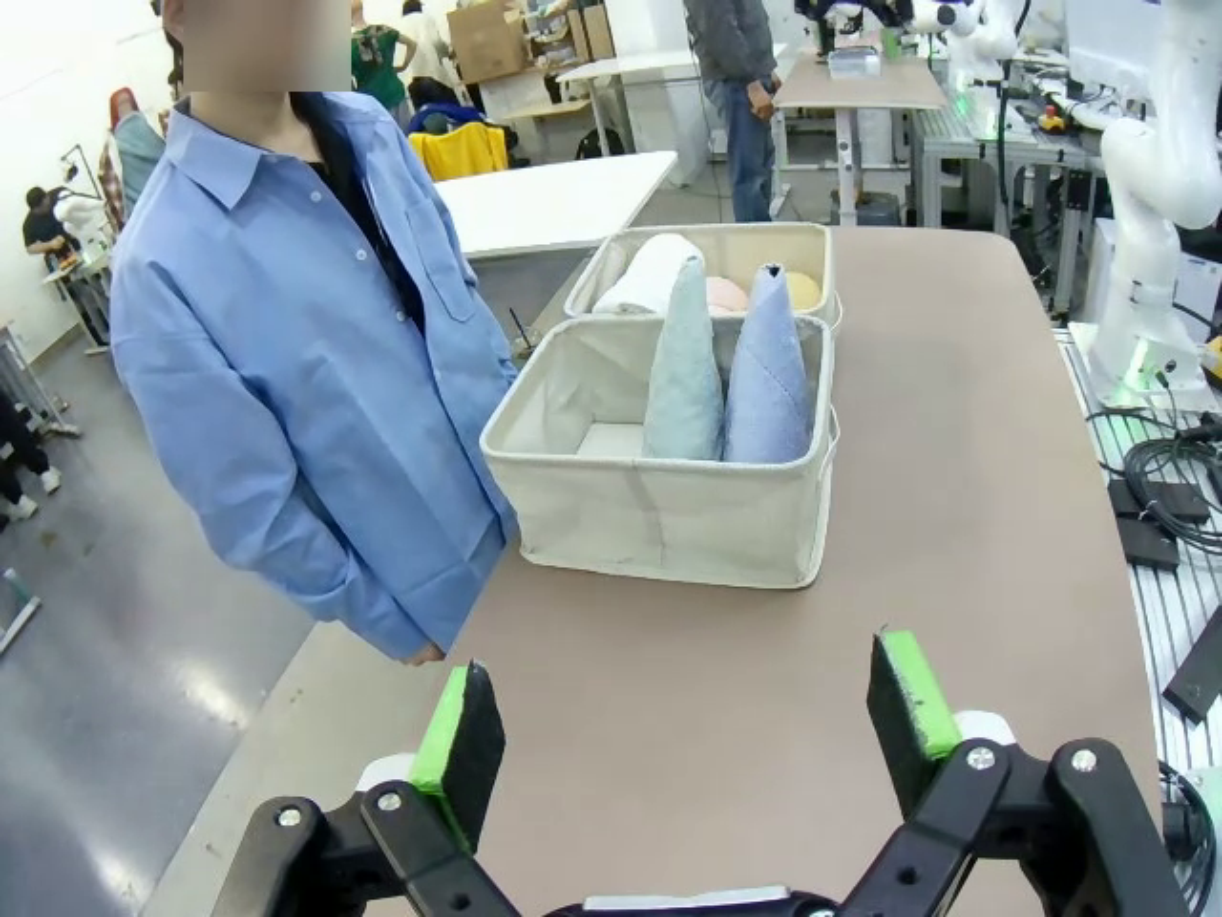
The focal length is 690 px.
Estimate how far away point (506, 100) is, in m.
4.003
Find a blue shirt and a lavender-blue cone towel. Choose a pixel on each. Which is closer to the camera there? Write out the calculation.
Blue shirt: pixel (316, 428), depth ≈ 51.5 cm
Lavender-blue cone towel: pixel (770, 419), depth ≈ 57.4 cm
Compare the depths: 51.5 < 57.4
Answer: blue shirt
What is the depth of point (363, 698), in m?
1.613
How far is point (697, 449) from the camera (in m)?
0.619
